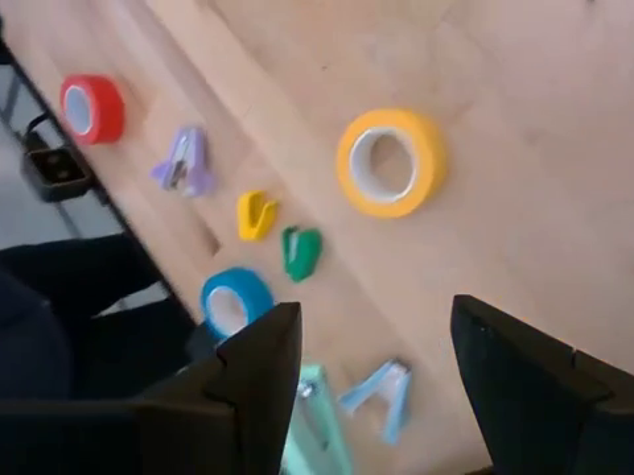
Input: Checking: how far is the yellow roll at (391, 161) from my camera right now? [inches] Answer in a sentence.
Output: The scene depth at the yellow roll at (391, 161) is 10.4 inches.
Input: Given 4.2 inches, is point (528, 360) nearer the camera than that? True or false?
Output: true
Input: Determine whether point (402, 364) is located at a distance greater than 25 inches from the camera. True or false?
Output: false
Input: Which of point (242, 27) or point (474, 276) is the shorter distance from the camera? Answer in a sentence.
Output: In this photo, of point (242, 27) and point (474, 276), the one closer to the camera is point (474, 276).
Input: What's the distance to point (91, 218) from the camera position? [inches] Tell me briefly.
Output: The image puts point (91, 218) at a depth of 84.2 inches.
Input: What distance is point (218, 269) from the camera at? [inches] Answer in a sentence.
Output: From where the picture was taken, point (218, 269) is about 15.2 inches away.
